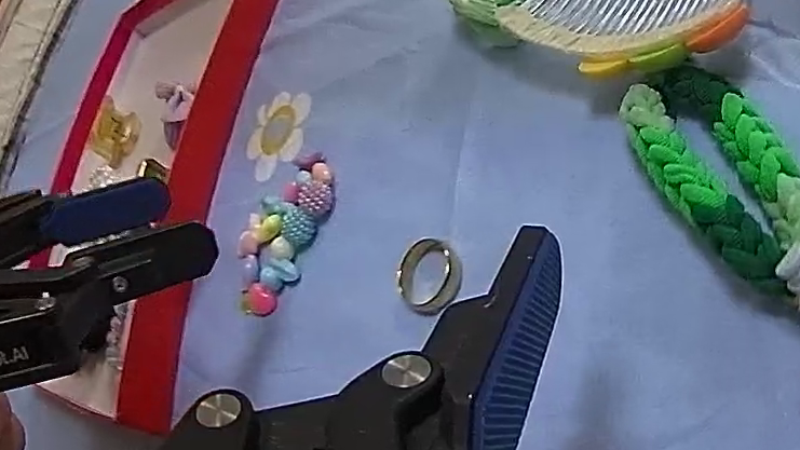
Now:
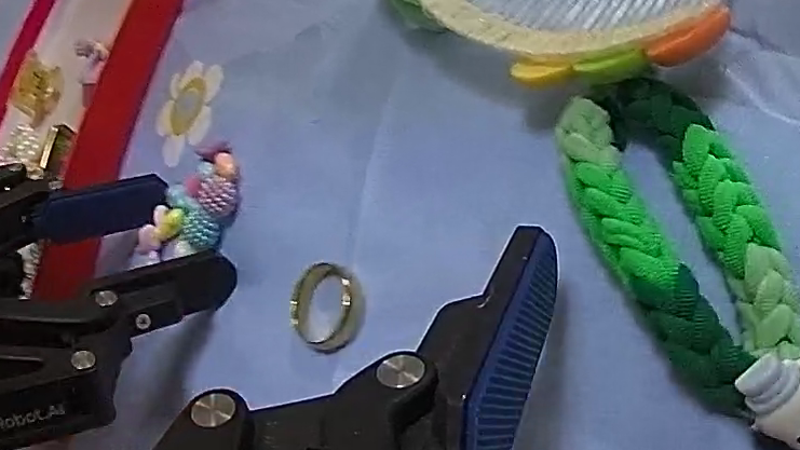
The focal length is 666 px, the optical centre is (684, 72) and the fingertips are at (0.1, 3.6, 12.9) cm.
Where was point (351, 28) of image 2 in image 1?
[433, 52]
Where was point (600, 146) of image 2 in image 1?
[658, 115]
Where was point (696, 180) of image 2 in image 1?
[734, 133]
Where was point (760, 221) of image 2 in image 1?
[785, 157]
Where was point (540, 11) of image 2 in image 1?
[597, 21]
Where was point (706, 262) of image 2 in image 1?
[746, 194]
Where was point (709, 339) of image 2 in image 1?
[755, 241]
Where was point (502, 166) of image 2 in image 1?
[573, 144]
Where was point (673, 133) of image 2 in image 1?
[712, 101]
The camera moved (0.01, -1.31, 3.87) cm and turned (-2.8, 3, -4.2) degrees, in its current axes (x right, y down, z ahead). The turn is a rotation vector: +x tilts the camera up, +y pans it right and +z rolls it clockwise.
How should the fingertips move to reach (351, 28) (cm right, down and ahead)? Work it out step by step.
Match in image 1: (433, 52)
Lens distortion: too large to triangulate
Estimated depth ≈ 20.1 cm
Right of the camera ≈ -11.1 cm
Down from the camera ≈ -1.5 cm
Offset = (right, down, depth) − fingertips = (-11.1, -1.5, 20.1) − (0.1, 3.6, 12.9) = (-11.2, -5.1, 7.2) cm
Is that point where the fingertips would close? no
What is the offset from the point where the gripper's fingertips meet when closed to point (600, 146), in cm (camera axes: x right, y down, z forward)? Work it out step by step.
Match in image 1: (658, 115)
Lens distortion: small
Without the rotation = (658, 115) rotated by (2.8, -3, 4.2) degrees = (621, 79)
Shift in y = 79 − 146 = -67 px
Pixels from centre = 79 − 72 = 7 px
Depth = (focal length × move down − pixels from centre × move ahead) ÷ shift = (666 × (-1.31) − 7 × 3.87) ÷ (-67) = (-872.46 − 27.09) ÷ (-67) = -899.55 ÷ (-67) = 13.4 cm
Right of the camera = (x − centre x) × depth ÷ focal length = (600 − 684) × 13.4 ÷ 666 = -1.7 cm
Down from the camera = (y − centre y) × depth ÷ focal length = (146 − 72) × 13.4 ÷ 666 = 1.5 cm
Offset = (right, down, depth) − fingertips = (-1.7, 1.5, 13.4) − (0.1, 3.6, 12.9) = (-1.8, -2.1, 0.5) cm
Is that point where the fingertips would close? no
